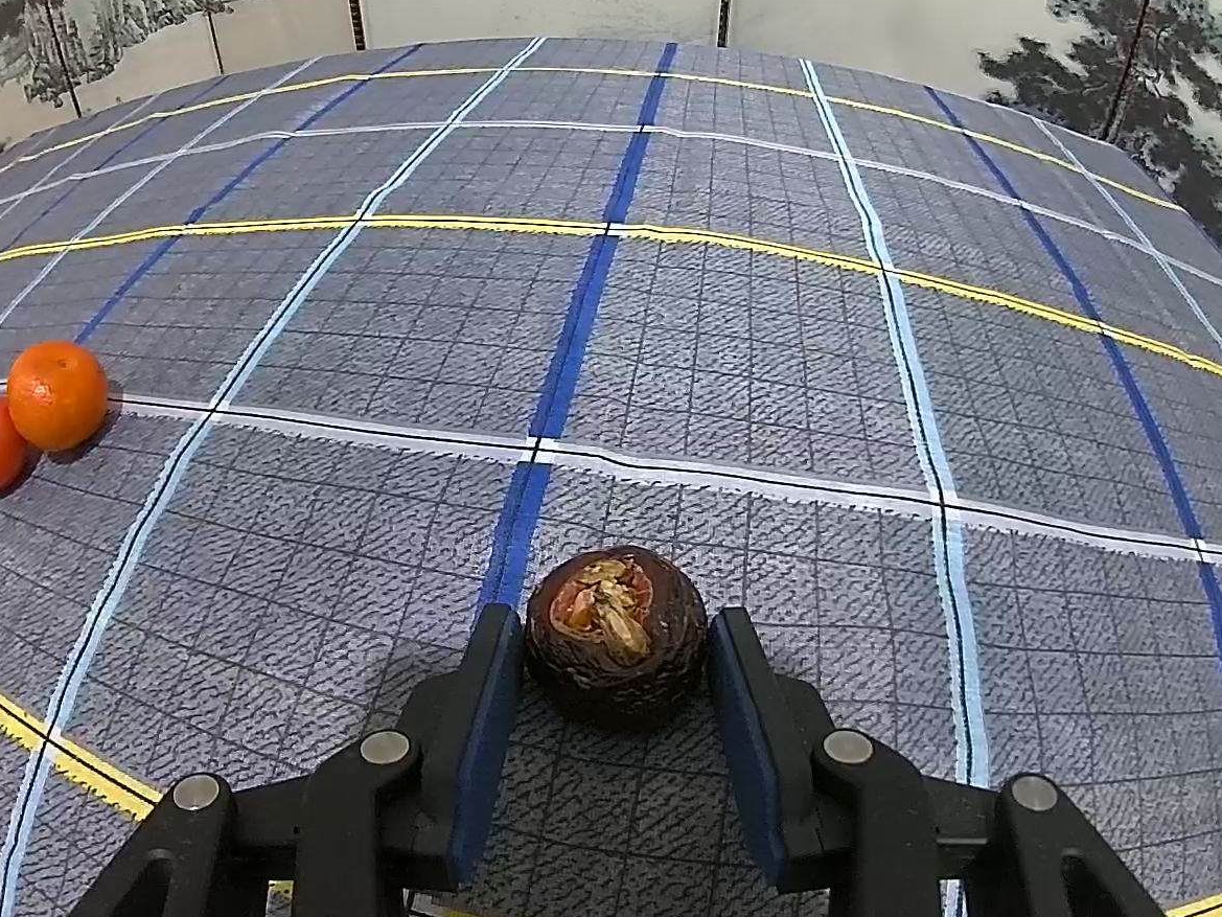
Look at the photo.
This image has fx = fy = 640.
the dark brown round fruit seen at column 614, row 623 broader than 50 millimeters
Yes or no? Answer: No
Compare the orange seen at column 62, row 392 with the dark brown round fruit seen at column 614, row 623: which one is closer to the camera? Answer: The dark brown round fruit is nearer the lens.
